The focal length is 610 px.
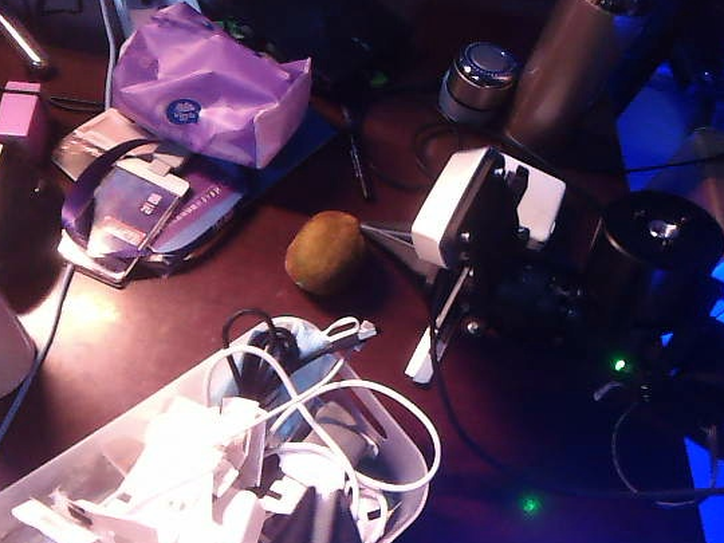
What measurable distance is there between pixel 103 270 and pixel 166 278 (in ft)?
0.151

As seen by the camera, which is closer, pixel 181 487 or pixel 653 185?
pixel 181 487

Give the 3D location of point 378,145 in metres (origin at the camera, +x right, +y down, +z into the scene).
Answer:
(0.017, -0.125, 0.599)

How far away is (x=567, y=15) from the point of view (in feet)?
1.638

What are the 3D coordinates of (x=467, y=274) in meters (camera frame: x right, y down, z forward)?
(0.067, 0.002, 0.382)

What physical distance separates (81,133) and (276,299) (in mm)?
221

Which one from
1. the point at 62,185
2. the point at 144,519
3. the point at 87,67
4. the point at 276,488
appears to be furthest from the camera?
the point at 87,67

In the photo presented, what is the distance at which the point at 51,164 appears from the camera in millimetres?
519

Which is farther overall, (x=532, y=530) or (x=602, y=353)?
(x=532, y=530)

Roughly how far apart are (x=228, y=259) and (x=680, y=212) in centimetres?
33.8

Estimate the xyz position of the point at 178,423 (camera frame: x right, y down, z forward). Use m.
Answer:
(-0.110, 0.091, 0.374)

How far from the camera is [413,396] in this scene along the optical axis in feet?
1.569

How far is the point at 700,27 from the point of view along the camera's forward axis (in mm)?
1662

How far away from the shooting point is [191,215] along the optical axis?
1.688 feet

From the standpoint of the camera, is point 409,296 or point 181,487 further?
point 409,296

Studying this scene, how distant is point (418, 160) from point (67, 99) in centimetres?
32.7

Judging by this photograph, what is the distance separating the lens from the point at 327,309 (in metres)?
0.502

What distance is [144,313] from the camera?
47.5cm

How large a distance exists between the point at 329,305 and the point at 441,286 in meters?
0.140

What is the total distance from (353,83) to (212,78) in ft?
0.571

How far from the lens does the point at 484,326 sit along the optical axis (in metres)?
0.397

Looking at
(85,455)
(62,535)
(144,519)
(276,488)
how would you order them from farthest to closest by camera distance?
(276,488)
(85,455)
(144,519)
(62,535)

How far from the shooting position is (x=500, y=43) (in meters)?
0.709
